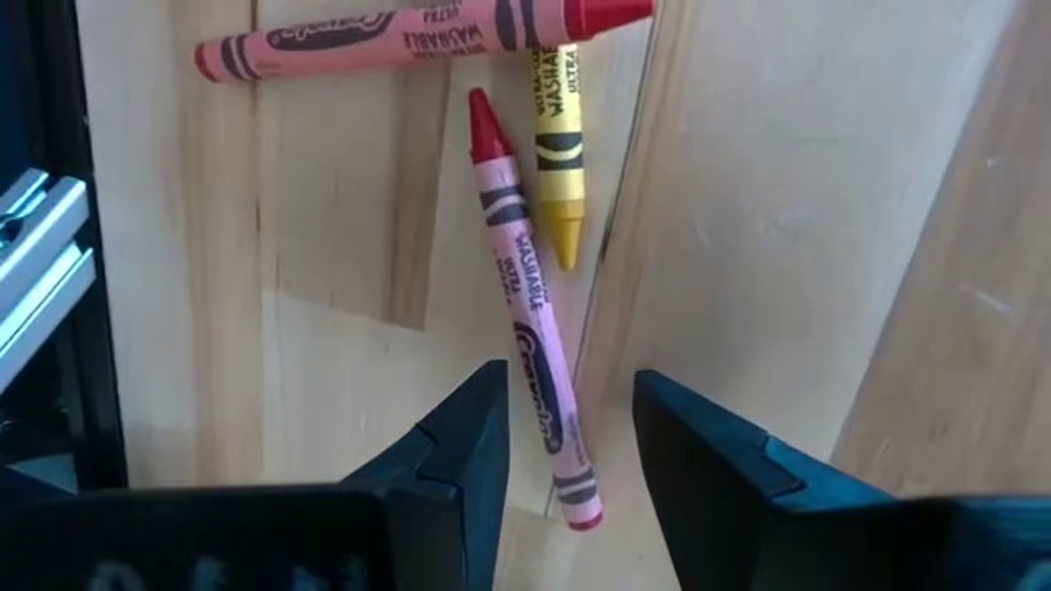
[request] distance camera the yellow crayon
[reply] 3.3 inches
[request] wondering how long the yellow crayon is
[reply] 1.4 inches
